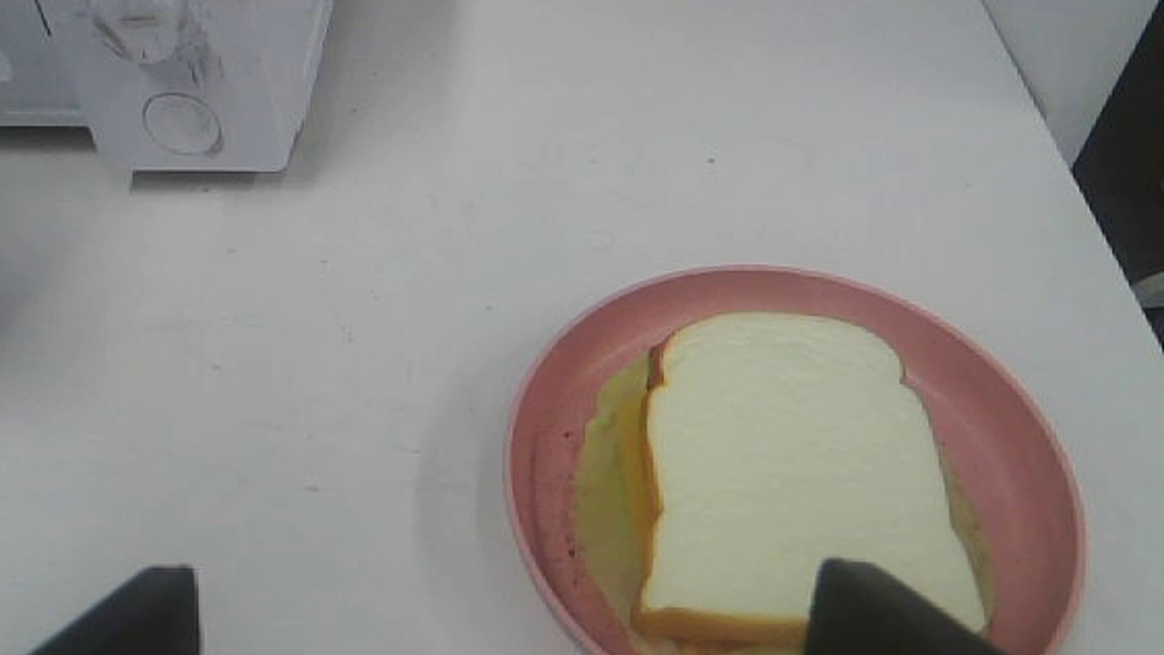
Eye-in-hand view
How wide is the round button at pixel 182,125 from the gripper's point of view? Reply in plain English.

The physical width of the round button at pixel 182,125 comes out to 3.5 cm.

Which is closest to the camera between the pink plate at pixel 1001,449 and the round button at pixel 182,125? Reply in plain English.

Comparing the pink plate at pixel 1001,449 and the round button at pixel 182,125, the smaller distance from the camera belongs to the pink plate.

